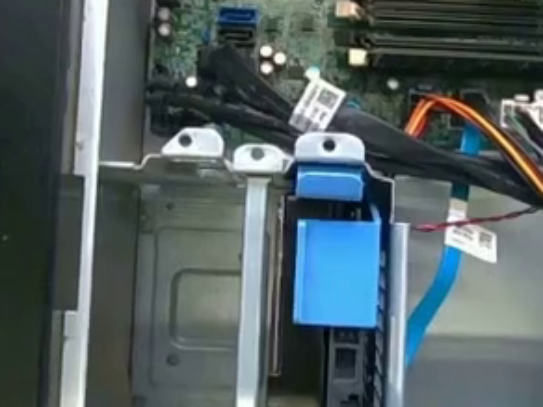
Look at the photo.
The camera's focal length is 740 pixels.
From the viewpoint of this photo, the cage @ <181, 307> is 34.1 cm away.
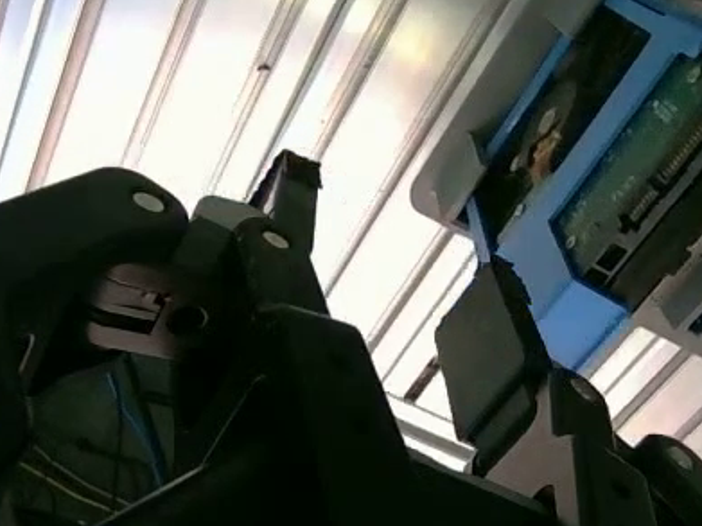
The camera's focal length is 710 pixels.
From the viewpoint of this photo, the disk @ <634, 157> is 20.6 cm away.
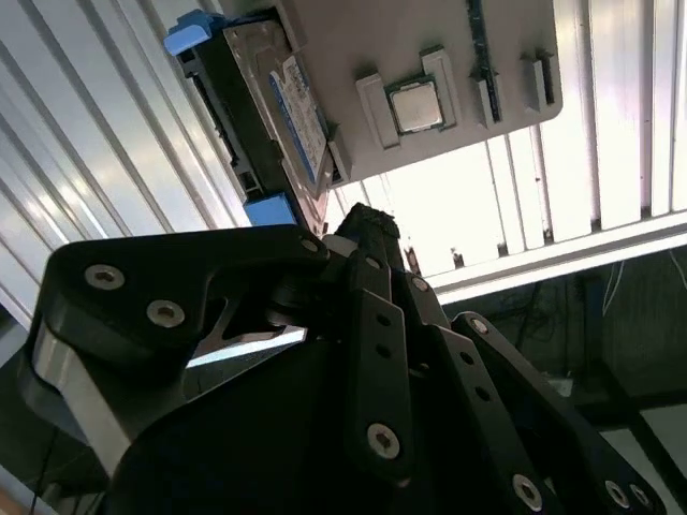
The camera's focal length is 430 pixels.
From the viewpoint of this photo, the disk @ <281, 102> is 20.7 cm away.
